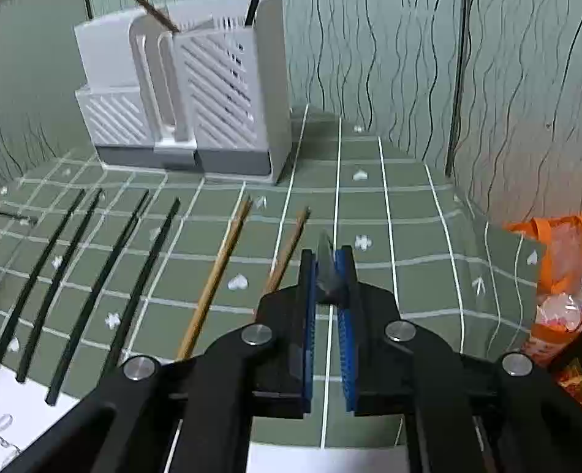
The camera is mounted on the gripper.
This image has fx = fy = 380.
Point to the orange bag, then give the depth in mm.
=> x=570, y=263, 523 mm
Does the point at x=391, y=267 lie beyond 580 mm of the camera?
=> No
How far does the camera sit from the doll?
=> Doll not visible
